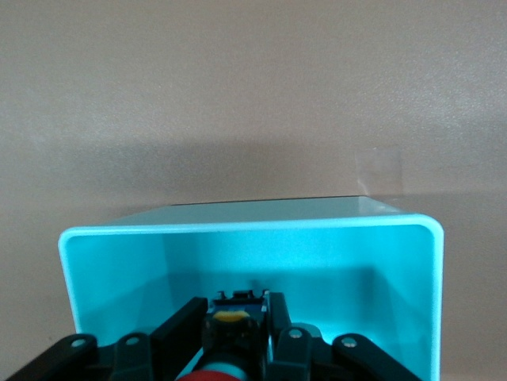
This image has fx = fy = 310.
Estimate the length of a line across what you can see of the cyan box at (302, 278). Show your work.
Physical size ≈ 14.8 cm
Edges: (60, 252), (441, 293)
Apparent size = √((441 - 60)² + (293 - 252)²) = 383 px
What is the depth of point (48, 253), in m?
0.215
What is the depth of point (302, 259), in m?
0.189
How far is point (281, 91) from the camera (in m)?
0.173
